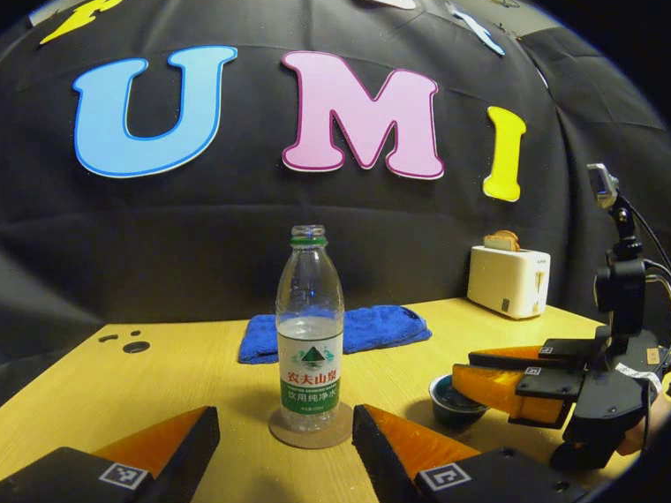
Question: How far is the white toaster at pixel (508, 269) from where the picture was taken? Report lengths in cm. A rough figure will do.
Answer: Roughly 58 centimeters.

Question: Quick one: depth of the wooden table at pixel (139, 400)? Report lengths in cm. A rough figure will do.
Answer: Roughly 25 centimeters.

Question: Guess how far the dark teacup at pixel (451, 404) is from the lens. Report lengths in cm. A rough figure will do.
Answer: Roughly 23 centimeters.

